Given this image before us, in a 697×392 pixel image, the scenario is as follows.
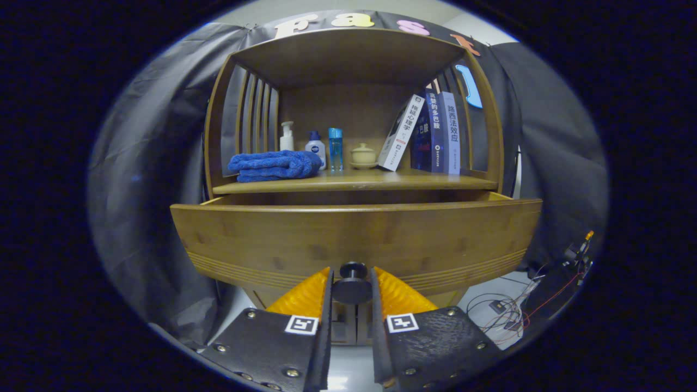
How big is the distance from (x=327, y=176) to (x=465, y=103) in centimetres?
39.2

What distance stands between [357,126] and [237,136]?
1.286 ft

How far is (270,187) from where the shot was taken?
0.854 feet

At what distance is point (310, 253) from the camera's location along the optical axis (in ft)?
0.470

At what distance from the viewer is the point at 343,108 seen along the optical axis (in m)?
0.543

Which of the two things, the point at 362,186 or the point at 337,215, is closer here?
the point at 337,215

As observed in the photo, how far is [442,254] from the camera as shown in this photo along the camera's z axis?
14.1 cm

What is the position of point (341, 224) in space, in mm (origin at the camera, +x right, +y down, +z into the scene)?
(-9, 18, 136)

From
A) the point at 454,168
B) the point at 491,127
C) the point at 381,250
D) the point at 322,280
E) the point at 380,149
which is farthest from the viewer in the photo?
the point at 380,149

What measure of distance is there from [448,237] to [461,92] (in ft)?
1.362

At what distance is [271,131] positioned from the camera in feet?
1.648

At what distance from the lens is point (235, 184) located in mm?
308

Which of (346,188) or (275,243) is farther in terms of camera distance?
(346,188)

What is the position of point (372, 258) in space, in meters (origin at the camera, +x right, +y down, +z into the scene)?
(0.016, 0.053, 0.143)

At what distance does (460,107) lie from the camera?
1.039 feet

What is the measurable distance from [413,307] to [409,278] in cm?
7.1

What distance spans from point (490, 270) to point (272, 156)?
0.402 m

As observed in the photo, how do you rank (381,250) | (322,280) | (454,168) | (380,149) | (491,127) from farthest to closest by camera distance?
(380,149)
(454,168)
(491,127)
(381,250)
(322,280)

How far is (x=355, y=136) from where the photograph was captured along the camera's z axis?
575mm

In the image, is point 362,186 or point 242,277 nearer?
point 242,277

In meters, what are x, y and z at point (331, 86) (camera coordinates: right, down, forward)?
(-0.079, -0.490, 0.511)

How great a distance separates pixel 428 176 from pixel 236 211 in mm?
322

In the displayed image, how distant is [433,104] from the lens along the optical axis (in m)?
0.361
